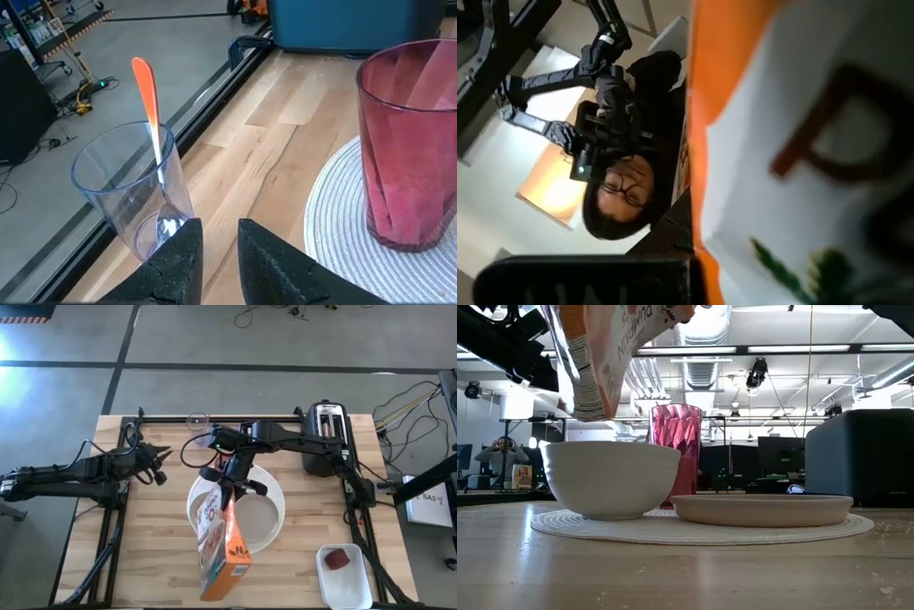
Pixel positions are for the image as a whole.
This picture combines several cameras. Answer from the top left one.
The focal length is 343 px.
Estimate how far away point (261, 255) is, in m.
0.079
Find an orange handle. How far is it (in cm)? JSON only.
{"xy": [146, 91], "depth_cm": 26.9}
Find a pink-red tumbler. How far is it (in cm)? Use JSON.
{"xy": [434, 139], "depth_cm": 19.9}
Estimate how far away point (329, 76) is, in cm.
52.8
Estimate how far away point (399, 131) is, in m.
0.205
